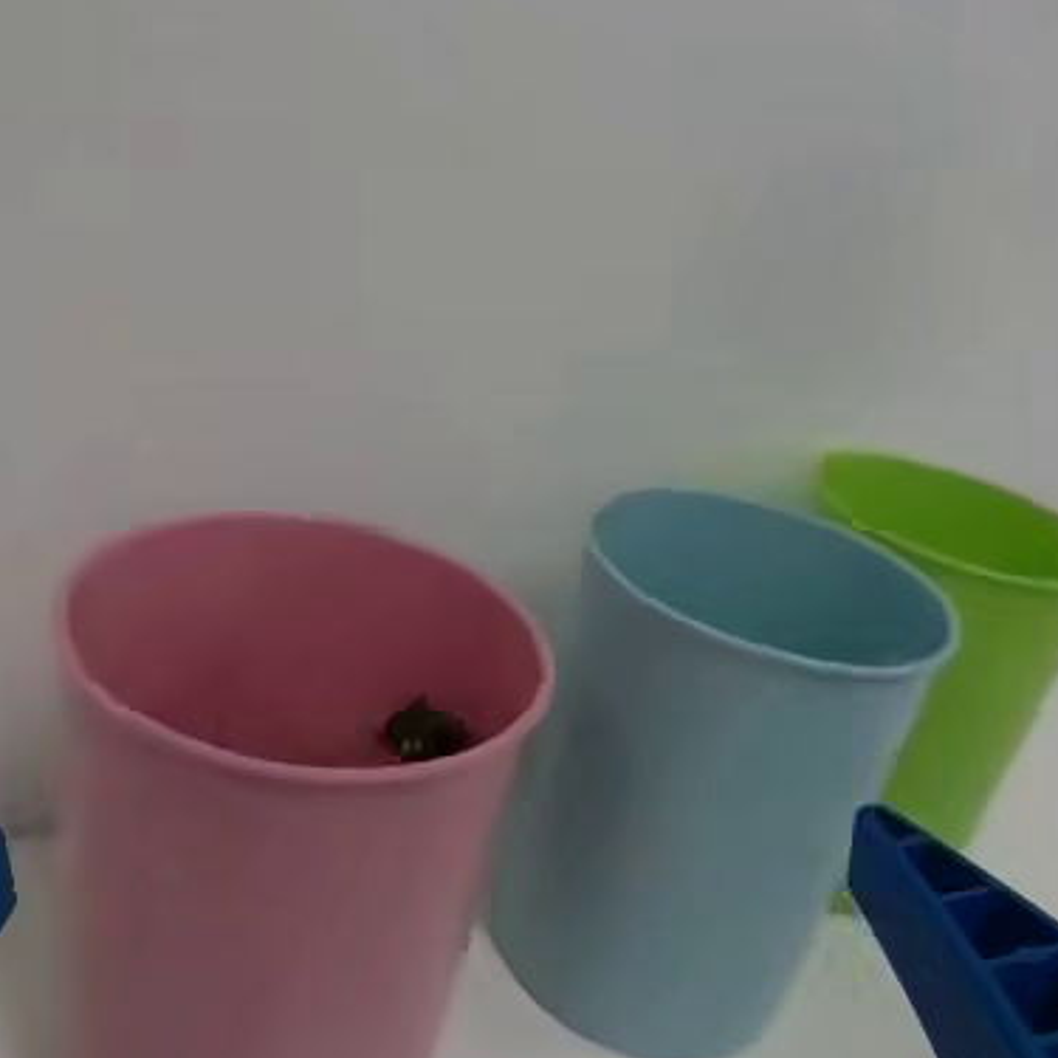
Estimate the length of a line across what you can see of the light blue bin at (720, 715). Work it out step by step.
Actual size ≈ 26.6 cm
Edges: (567, 1024), (805, 518)
Apparent size = √((805 − 567)² + (1024 − 518)²) = 559 px
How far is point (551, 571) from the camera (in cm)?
62.7
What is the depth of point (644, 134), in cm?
52.9
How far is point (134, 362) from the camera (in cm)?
48.2
